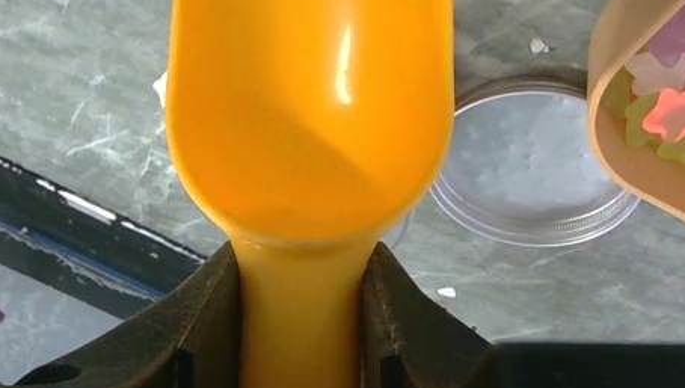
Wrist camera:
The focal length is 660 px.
What's the camera's distance to the point at (590, 240)?
=> 29.5 centimeters.
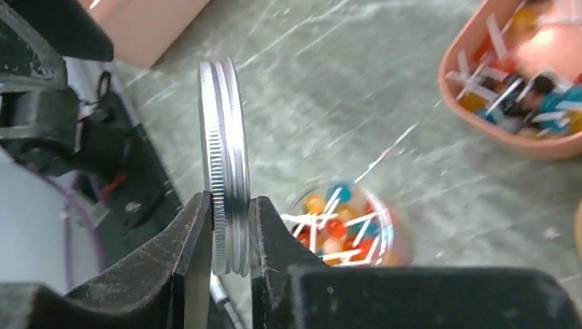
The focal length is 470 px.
What's the camera's distance to the point at (159, 182)?
=> 49.8 centimeters.
